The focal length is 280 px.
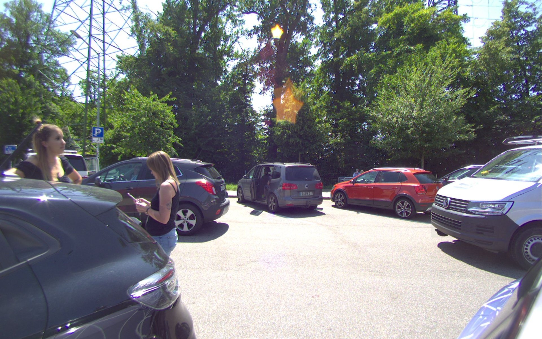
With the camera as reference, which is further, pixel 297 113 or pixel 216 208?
pixel 297 113

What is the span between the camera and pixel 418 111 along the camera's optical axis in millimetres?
15645

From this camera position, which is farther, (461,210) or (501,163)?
(501,163)

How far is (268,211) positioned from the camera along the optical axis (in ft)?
30.6

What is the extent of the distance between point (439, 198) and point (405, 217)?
2.98 meters

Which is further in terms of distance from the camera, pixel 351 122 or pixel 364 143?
pixel 351 122

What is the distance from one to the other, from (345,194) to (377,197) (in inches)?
51.2

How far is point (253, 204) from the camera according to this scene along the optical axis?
10.9 m

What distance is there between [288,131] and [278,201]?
9.62 m

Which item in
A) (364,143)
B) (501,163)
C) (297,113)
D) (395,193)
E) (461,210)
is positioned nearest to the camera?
(461,210)

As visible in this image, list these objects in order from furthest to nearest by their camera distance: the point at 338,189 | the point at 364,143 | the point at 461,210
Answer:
the point at 364,143 > the point at 338,189 > the point at 461,210

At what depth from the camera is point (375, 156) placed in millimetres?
23458

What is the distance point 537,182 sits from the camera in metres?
4.15

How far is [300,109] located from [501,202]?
15.2 meters

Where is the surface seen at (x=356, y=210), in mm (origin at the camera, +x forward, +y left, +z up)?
(9518, -3046, -1453)

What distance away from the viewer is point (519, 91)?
71.9 ft

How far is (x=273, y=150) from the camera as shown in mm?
29645

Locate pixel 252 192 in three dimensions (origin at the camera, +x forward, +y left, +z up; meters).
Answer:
(9.48, 0.52, -0.86)

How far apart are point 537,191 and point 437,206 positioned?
4.88 feet

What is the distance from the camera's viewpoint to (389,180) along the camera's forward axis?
8859 mm

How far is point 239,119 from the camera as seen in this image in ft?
102

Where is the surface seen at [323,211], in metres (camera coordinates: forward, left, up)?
(9.38, -1.87, -1.45)

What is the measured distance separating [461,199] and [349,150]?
20114 mm
